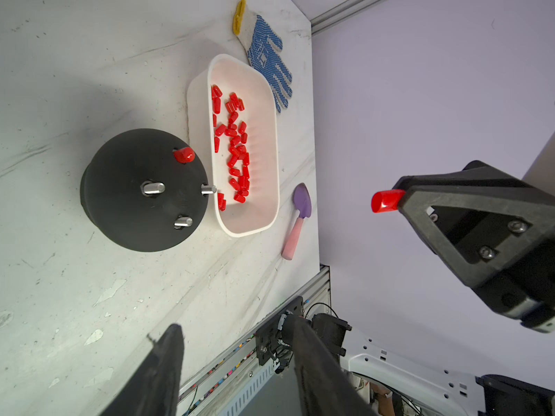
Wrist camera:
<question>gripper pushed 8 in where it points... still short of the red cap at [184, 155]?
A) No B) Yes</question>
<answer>A</answer>
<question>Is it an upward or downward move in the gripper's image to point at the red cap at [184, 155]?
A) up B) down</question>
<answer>A</answer>
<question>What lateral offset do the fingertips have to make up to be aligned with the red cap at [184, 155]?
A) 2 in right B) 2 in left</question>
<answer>B</answer>
